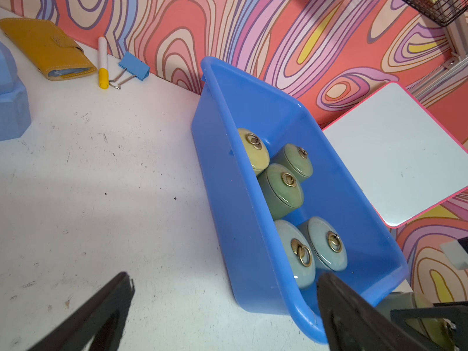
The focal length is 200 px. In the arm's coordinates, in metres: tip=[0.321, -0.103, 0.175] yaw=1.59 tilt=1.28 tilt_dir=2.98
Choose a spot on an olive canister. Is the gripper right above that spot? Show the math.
Olive canister: at (282, 190)
Where the gripper would land: (138, 328)
Error right in the picture ≈ 0.146 m
Error up in the picture ≈ 0.160 m
Picture right, in the arm's axes = (cos(yaw), sin(yaw)) = (cos(1.59), sin(1.59)) = (-0.019, 1.000)
Picture up, in the arm's axes = (-sin(yaw), cos(yaw)) = (-1.000, -0.019)
Move = error right × picture right + error up × picture up = 0.146 × (-0.019, 1.000) + 0.160 × (-1.000, -0.019) = (-0.163, 0.143) m
Goal = tip + move = (0.321, -0.103) + (-0.163, 0.143) = (0.158, 0.040) m
Length of the move = √((-0.163)² + 0.143²) = 0.217 m
Lined up (within 0.02 m)? 0.217 ≥ 0.02, so no
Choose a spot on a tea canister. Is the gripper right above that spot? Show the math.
Tea canister: at (294, 242)
Where the gripper would land: (138, 328)
Error right in the picture ≈ 0.141 m
Error up in the picture ≈ 0.080 m
Picture right, in the arm's axes = (cos(yaw), sin(yaw)) = (cos(1.59), sin(1.59)) = (-0.019, 1.000)
Picture up, in the arm's axes = (-sin(yaw), cos(yaw)) = (-1.000, -0.019)
Move = error right × picture right + error up × picture up = 0.141 × (-0.019, 1.000) + 0.080 × (-1.000, -0.019) = (-0.083, 0.139) m
Goal = tip + move = (0.321, -0.103) + (-0.083, 0.139) = (0.238, 0.036) m
Length of the move = √((-0.083)² + 0.139²) = 0.162 m
Lined up (within 0.02 m)? 0.162 ≥ 0.02, so no
